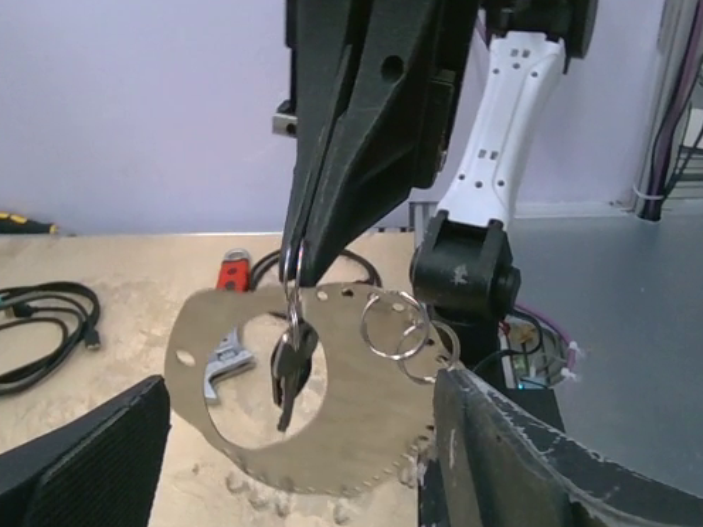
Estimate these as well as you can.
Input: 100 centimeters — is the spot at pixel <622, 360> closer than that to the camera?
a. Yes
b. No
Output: a
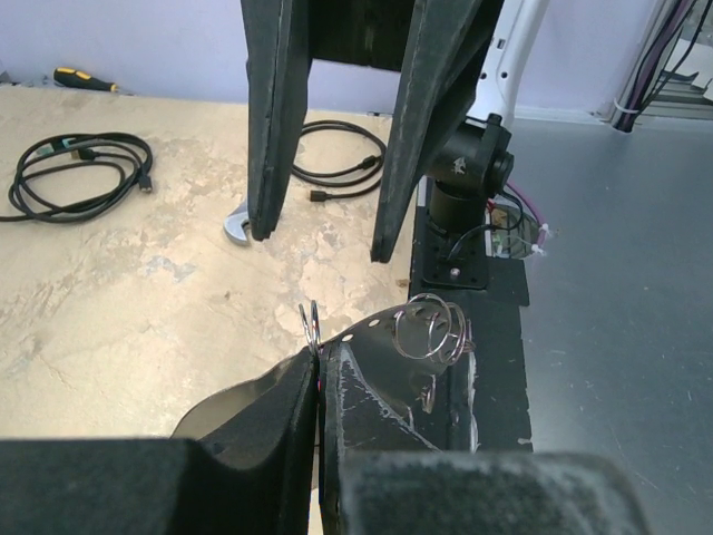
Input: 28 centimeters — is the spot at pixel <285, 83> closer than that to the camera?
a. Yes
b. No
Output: a
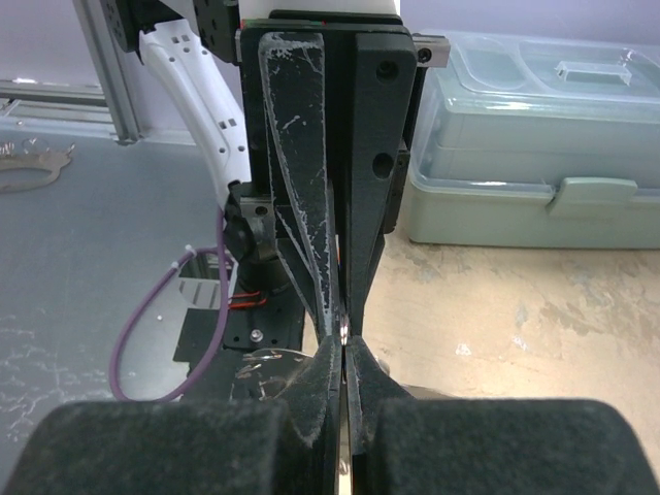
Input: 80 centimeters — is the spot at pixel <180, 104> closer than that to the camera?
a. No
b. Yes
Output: b
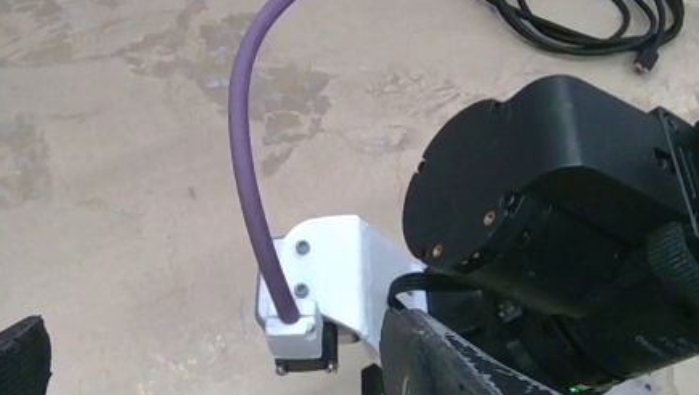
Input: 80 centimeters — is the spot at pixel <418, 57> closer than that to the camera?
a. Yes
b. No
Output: a
